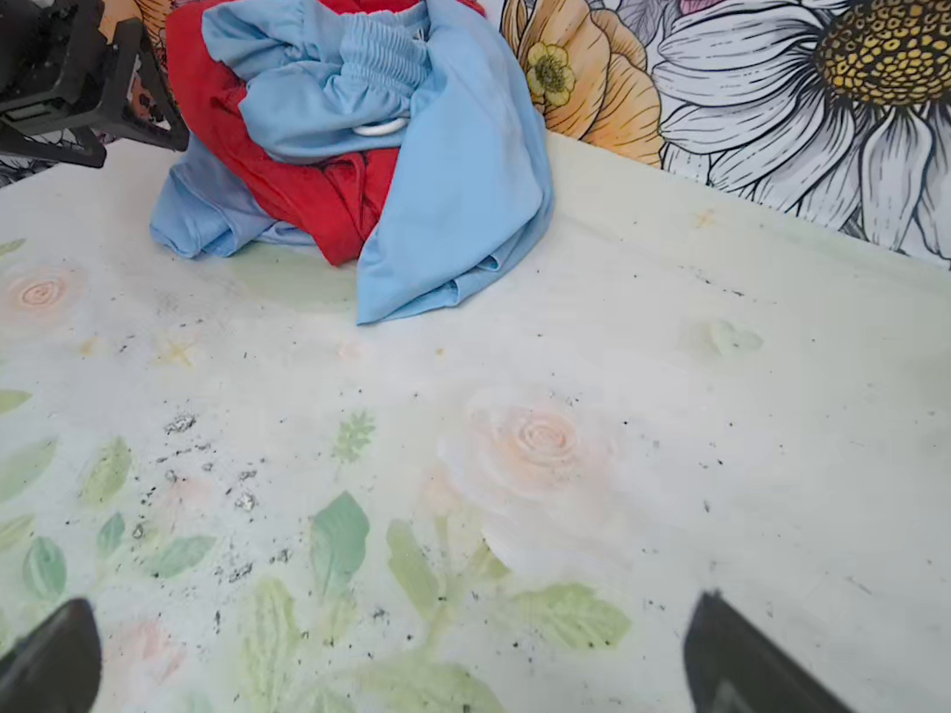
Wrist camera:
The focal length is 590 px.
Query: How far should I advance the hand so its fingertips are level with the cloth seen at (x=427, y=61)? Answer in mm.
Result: 432 millimetres ahead.
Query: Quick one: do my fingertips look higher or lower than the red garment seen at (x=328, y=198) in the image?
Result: In the image, the fingertips appear lower than the red garment seen at (x=328, y=198).
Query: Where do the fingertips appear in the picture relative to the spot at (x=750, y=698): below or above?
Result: In the picture, the fingertips are above the spot at (x=750, y=698).
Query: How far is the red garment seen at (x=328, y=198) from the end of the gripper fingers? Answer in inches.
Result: Looks like 14.4 inches.
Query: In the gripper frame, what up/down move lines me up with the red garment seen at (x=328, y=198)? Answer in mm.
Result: The gripper should go 53 millimetres down.
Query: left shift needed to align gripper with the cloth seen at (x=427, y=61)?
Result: Nope
